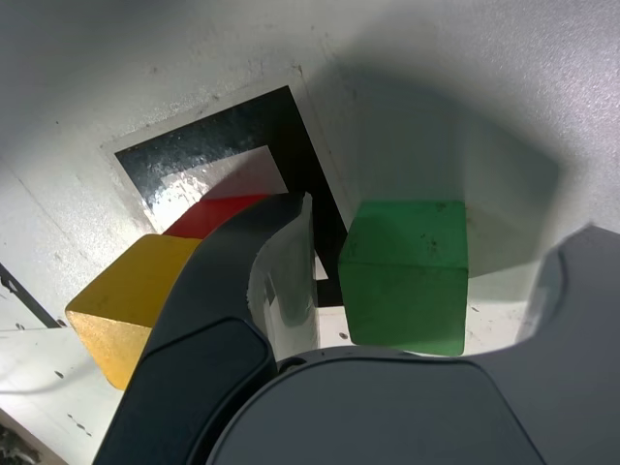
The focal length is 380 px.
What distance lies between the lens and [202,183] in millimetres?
173

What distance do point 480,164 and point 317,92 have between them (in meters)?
0.06

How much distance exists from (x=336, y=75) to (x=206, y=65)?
0.05 meters

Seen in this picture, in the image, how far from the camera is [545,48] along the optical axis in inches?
4.15

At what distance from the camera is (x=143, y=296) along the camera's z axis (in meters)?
0.11

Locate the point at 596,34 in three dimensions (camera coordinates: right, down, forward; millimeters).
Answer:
(77, -53, 100)

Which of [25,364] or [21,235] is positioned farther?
[25,364]

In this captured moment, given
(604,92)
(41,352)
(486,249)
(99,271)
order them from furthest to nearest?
(41,352)
(99,271)
(486,249)
(604,92)

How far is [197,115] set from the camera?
153 millimetres

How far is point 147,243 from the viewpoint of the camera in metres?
0.14

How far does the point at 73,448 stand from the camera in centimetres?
50.3

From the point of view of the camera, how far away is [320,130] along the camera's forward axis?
140mm

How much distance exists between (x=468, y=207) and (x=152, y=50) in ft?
0.44

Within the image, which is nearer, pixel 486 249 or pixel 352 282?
pixel 352 282

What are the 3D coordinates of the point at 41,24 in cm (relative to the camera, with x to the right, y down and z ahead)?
(-10.8, -8.4, 15.2)

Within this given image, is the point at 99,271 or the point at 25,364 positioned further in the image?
the point at 25,364

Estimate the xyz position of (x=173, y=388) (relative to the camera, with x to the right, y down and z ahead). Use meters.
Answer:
(-0.022, 0.026, 0.063)

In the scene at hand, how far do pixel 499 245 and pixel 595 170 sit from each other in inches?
1.55

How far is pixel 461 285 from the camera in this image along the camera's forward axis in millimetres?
109

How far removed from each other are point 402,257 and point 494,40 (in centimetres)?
6.8

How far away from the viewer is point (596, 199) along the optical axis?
123 mm

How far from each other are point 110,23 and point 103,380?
309 millimetres

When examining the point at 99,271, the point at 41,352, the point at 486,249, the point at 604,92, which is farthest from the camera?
the point at 41,352
